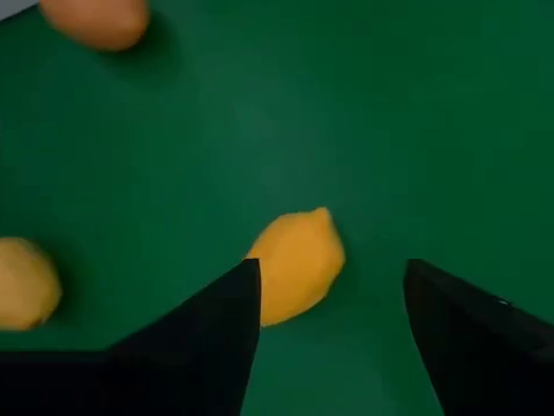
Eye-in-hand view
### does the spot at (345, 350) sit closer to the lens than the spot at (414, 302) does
no

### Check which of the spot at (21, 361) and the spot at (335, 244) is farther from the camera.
spot at (335, 244)

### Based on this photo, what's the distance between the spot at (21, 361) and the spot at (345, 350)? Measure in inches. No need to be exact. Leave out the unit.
8

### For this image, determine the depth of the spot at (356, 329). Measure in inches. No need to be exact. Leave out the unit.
9

